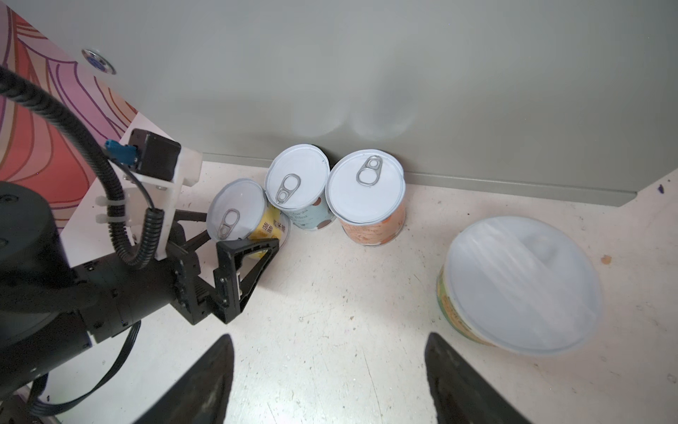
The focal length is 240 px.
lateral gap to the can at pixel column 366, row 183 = 4.1 centimeters to the right
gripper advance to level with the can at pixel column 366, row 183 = 14.8 centimeters
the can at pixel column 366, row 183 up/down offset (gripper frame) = 0.9 centimeters up
